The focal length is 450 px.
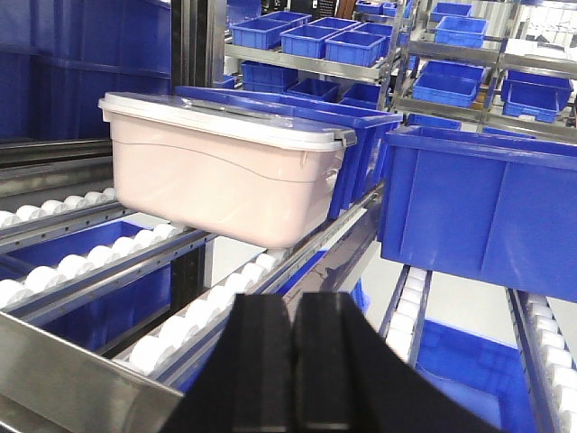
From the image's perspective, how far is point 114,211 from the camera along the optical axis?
651 millimetres

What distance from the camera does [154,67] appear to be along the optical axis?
104.1 centimetres

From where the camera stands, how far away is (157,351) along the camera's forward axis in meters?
0.33

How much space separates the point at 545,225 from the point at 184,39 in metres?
0.65

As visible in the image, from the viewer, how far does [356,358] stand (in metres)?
0.08

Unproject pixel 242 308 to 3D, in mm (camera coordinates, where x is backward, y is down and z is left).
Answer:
(-102, 25, 11)

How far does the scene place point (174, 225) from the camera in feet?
1.95

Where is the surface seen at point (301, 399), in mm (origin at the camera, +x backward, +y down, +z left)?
(-76, 34, -2)

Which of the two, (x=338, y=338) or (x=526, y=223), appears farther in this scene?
(x=526, y=223)

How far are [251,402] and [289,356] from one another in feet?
0.06

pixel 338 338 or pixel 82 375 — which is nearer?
pixel 338 338

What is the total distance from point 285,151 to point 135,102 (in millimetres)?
196

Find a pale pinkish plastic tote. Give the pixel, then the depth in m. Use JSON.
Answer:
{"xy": [222, 186], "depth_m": 0.541}

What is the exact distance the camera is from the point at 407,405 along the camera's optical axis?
0.07 meters

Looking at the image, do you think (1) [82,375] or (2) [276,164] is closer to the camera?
(1) [82,375]

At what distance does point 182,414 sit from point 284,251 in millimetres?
490

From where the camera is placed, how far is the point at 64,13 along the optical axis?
0.82m

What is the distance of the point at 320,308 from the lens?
0.10 m
